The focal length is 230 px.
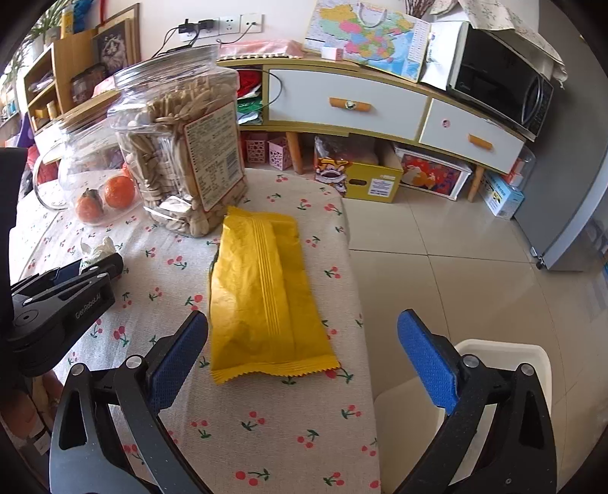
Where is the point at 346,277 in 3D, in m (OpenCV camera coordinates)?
(0.034, 0.024, 0.183)

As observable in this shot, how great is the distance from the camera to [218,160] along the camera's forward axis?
6.64 inches

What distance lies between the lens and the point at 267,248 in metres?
0.158

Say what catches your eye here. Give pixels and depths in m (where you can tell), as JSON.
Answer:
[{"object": "white bin", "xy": [505, 361]}, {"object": "yellow snack wrapper", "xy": [262, 296], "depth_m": 0.139}]

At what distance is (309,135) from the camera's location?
719 mm

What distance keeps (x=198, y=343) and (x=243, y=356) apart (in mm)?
35

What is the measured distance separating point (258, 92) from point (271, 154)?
0.259m

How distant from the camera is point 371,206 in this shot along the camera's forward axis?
2.424 ft

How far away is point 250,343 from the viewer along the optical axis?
12.5 cm

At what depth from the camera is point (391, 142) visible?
0.757 m

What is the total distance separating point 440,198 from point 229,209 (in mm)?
903

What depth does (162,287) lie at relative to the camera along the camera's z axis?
155mm

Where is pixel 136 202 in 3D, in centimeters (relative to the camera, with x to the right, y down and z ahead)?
(-18.9, -5.1, 21.1)

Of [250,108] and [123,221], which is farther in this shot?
[250,108]

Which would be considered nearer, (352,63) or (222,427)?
(222,427)

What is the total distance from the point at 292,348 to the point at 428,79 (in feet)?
2.785

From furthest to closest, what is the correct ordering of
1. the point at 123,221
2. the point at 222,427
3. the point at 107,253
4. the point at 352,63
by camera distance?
the point at 352,63
the point at 123,221
the point at 107,253
the point at 222,427

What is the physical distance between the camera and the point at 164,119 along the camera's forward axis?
0.115 metres
